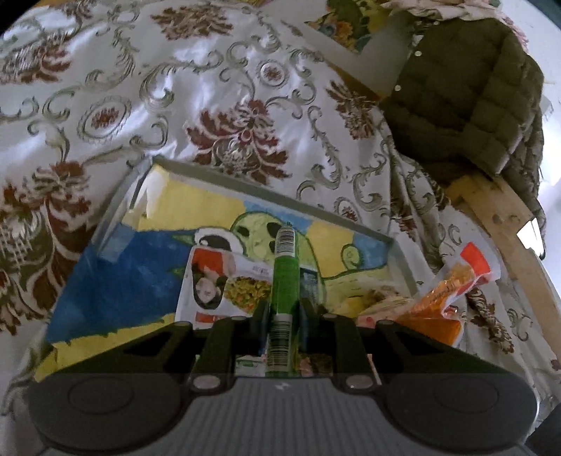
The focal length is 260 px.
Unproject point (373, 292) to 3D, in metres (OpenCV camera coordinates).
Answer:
(0.104, 0.056, 0.285)

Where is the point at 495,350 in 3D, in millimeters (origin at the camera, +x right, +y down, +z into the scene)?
(335, 169, 281)

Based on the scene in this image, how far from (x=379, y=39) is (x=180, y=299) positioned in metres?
1.06

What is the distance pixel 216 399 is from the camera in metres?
0.05

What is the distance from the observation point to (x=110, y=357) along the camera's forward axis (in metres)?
0.06

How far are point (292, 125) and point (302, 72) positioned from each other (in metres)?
0.15

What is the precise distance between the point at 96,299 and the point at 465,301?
1.551ft

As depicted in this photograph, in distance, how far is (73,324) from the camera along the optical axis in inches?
4.31

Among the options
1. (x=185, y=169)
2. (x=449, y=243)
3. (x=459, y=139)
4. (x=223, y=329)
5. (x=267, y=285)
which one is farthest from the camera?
(x=459, y=139)

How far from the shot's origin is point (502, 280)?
0.38m

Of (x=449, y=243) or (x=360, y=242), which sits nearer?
(x=360, y=242)

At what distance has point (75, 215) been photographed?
16.0 centimetres

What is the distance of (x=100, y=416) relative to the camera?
0.123ft

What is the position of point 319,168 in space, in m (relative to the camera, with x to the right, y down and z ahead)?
(0.060, -0.124, 0.419)

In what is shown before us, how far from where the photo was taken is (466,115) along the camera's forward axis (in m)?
0.50

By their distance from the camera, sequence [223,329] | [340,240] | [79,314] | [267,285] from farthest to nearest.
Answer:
1. [340,240]
2. [267,285]
3. [79,314]
4. [223,329]

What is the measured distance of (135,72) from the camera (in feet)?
0.86

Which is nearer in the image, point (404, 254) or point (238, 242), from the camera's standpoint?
point (238, 242)

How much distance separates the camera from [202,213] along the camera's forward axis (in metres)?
0.26

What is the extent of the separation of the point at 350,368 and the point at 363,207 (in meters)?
0.40

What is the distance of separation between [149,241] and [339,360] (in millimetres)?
198

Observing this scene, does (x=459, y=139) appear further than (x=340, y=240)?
Yes

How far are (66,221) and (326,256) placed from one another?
27.9 cm
